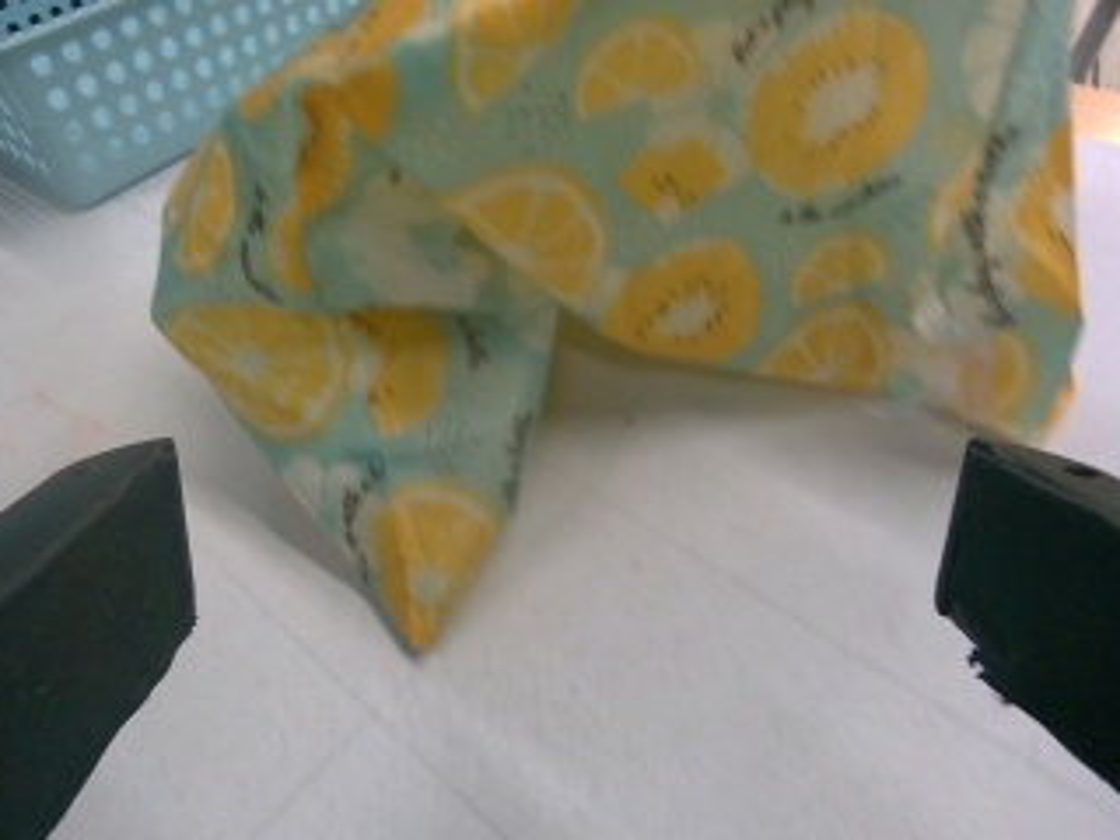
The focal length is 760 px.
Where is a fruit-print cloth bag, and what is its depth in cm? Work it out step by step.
Location: (754, 180)
Edges: (159, 325), (1076, 325)
Size in the image = 1076 - 159 = 917 px
Actual size ≈ 25.3 cm
Distance from the camera = focal length * actual size / size in the image = 760 * 25.3 / 917 = 21.0 cm
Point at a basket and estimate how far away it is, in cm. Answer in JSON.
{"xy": [82, 85], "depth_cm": 34.0}
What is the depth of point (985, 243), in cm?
21.1
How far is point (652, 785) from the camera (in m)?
0.184
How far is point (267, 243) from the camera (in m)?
0.172
